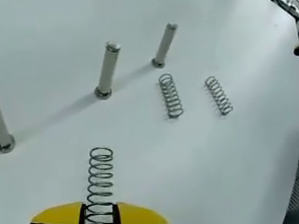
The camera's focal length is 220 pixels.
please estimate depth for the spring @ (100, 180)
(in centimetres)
15.3
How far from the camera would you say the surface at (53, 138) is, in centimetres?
16.2
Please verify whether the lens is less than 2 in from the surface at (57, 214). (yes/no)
no
